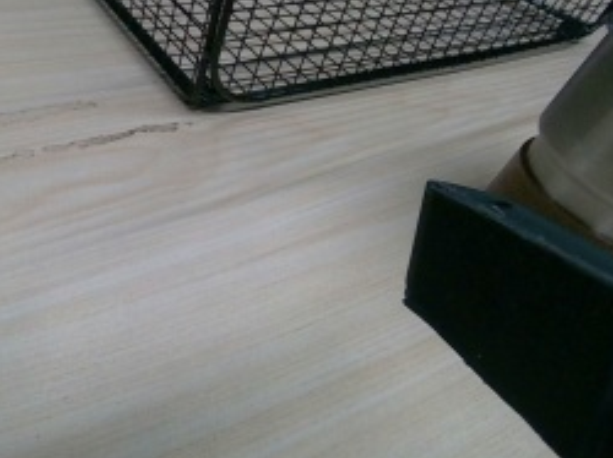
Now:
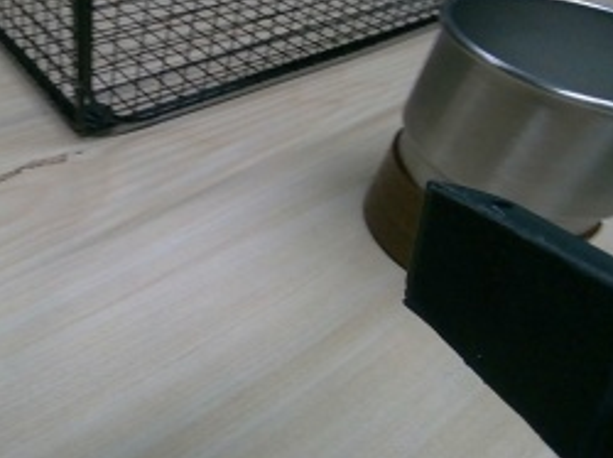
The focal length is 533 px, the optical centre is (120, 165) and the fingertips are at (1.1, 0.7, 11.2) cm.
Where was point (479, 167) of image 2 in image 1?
out of view
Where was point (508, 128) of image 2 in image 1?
out of view
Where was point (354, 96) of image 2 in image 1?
[460, 108]
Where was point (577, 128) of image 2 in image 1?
out of view
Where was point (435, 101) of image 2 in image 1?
[588, 110]
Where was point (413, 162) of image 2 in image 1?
[547, 173]
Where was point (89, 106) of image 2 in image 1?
[209, 79]
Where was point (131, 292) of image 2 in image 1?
[244, 261]
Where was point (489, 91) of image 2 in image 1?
out of view
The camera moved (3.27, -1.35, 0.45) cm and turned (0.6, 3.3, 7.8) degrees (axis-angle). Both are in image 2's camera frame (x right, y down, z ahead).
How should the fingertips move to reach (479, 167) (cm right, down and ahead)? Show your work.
In image 1: out of view, so can't triangulate
Estimated depth ≈ 15.6 cm
Right of the camera = (x − centre x) × depth / focal length = (479 − 120) × 15.6 / 533 = 10.5 cm
Down from the camera = (y − centre y) × depth / focal length = (167 − 165) × 15.6 / 533 = 0.1 cm
Offset = (right, down, depth) − fingertips = (10.5, 0.1, 15.6) − (1.1, 0.7, 11.2) = (9.4, -0.6, 4.4) cm
Between the fingers? no
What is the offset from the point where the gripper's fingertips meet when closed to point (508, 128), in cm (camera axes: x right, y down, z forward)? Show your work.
In image 1: out of view, so can't triangulate
Estimated depth ≈ 14.5 cm
Right of the camera = (x − centre x) × depth / focal length = (508 − 120) × 14.5 / 533 = 10.6 cm
Down from the camera = (y − centre y) × depth / focal length = (128 − 165) × 14.5 / 533 = -1.0 cm
Offset = (right, down, depth) − fingertips = (10.6, -1.0, 14.5) − (1.1, 0.7, 11.2) = (9.5, -1.7, 3.3) cm
Between the fingers? no
